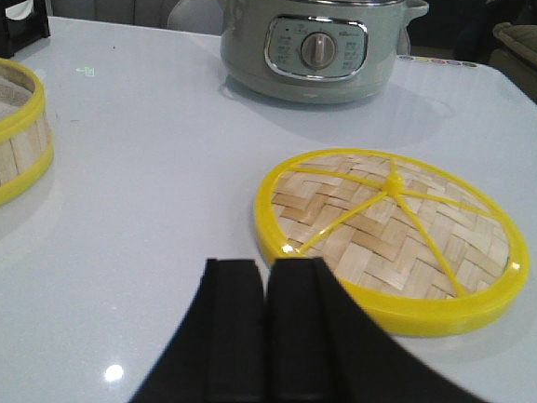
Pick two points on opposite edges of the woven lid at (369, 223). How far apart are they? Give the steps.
Actual size ≈ 21.5 cm
Edge pixels: (273, 168), (509, 304)
Size in pixels = √((509 − 273)² + (304 − 168)²) = 272 px
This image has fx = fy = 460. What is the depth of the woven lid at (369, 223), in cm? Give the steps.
Distance = focal length × actual size / size in pixels = 460 × 21.5 / 272 = 36.4 cm
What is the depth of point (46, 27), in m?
0.739
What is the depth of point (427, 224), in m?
0.352
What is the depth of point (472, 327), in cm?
30.8
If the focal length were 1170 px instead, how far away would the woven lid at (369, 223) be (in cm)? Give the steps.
Distance = focal length × actual size / size in pixels = 1170 × 21.5 / 272 = 92.5 cm
